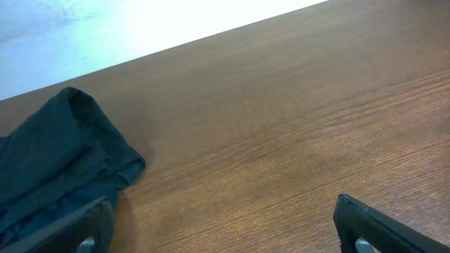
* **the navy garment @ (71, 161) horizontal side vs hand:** left
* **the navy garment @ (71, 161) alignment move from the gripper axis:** left 0.179 m, down 0.080 m
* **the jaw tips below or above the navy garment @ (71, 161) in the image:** below
